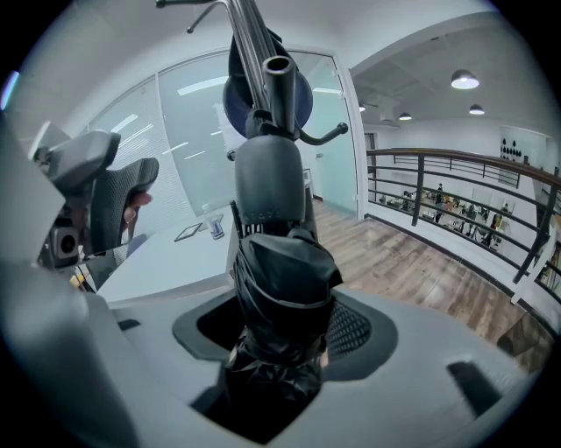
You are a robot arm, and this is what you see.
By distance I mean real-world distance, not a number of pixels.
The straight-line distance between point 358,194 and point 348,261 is 1.009 m.
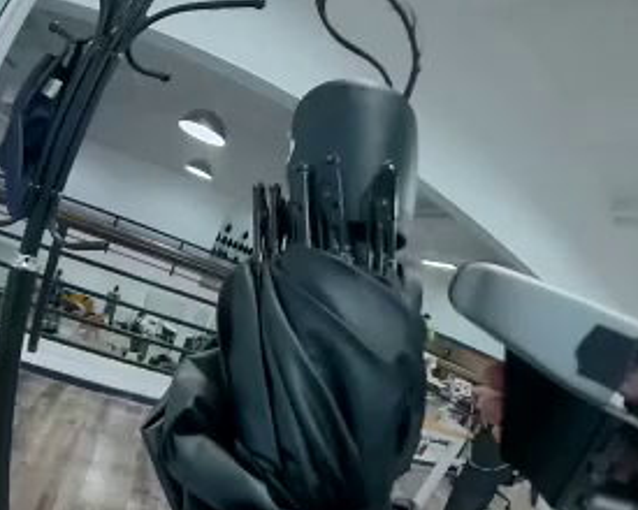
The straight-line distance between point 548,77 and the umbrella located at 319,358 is 3.684 m.
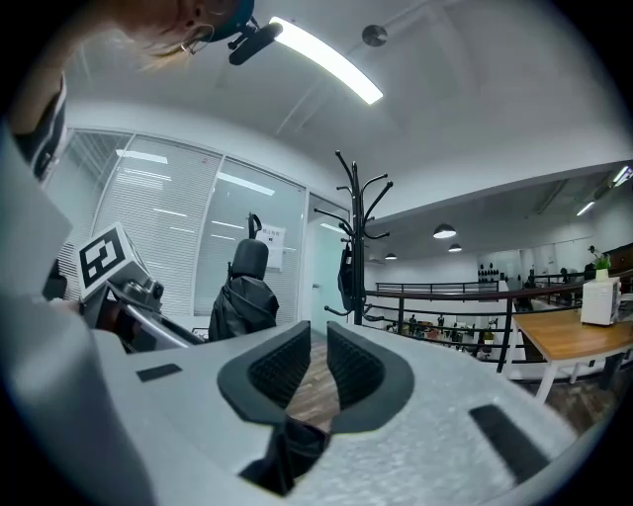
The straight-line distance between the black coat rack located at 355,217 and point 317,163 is 1.972 m.
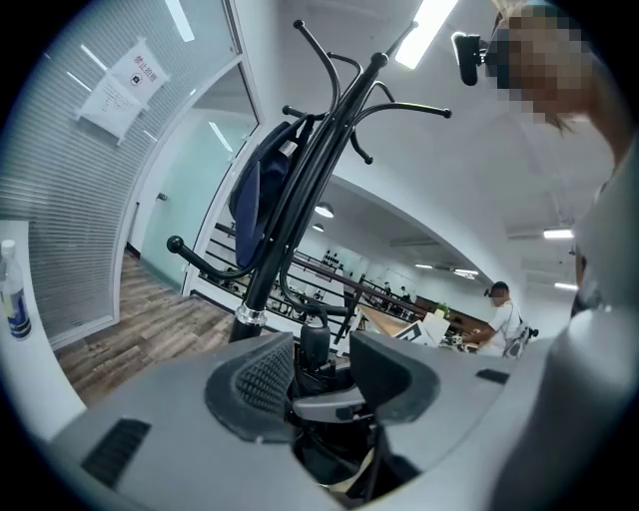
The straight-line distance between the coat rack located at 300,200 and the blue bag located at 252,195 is 0.071 m.
